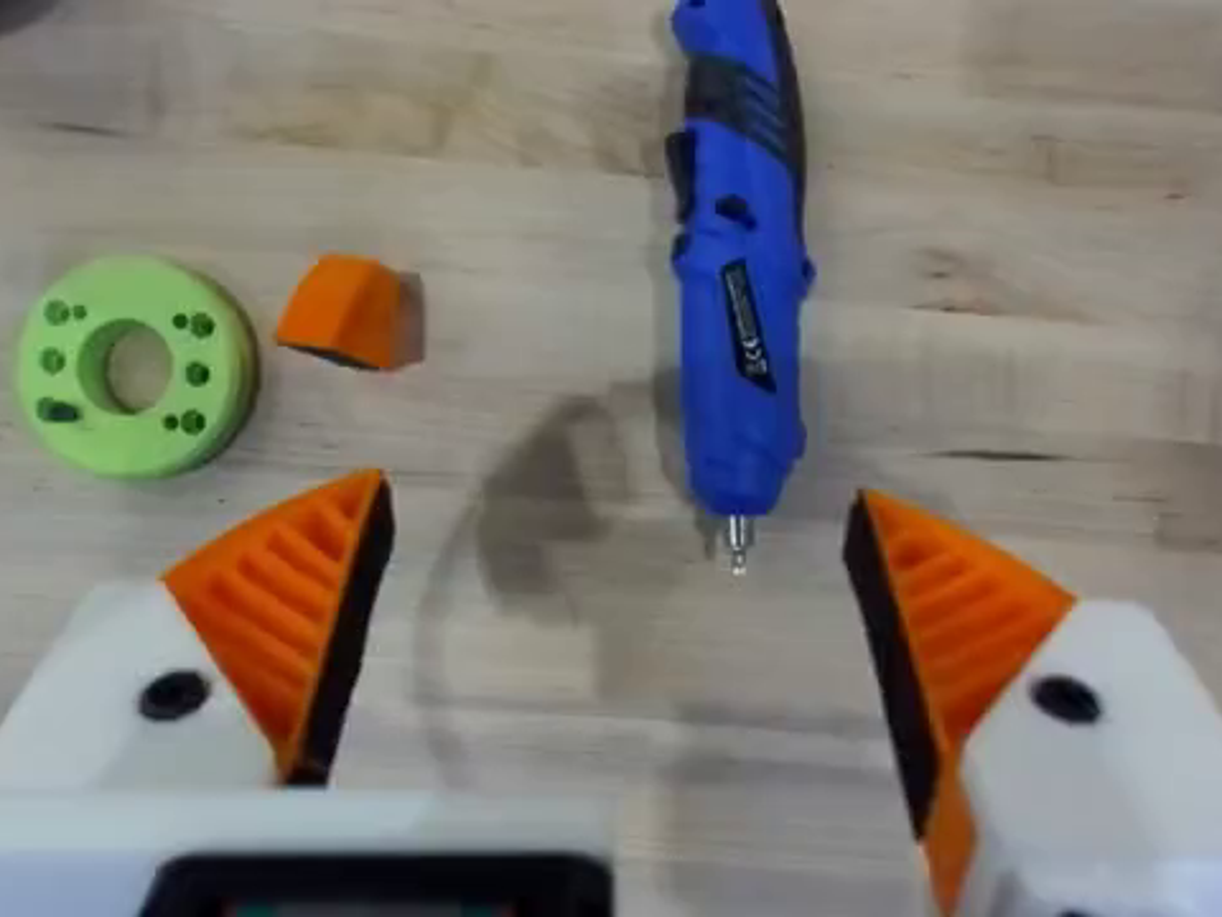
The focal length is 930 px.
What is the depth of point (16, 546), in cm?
38.8
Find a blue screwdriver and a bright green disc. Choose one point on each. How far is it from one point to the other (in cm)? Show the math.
Blue screwdriver: pixel (744, 268), depth: about 34.7 cm
Bright green disc: pixel (115, 294), depth: about 36.8 cm
Difference in the image plane: about 24.5 cm
Depth difference = 36.8 - 34.7 = 2.1 cm
Straight-line distance = sqrt(difference in the image plane^2 + depth difference^2) = sqrt(24.5^2 + 2.1^2) = 24.6 cm
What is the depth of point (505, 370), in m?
0.39
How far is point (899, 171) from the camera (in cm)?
39.0
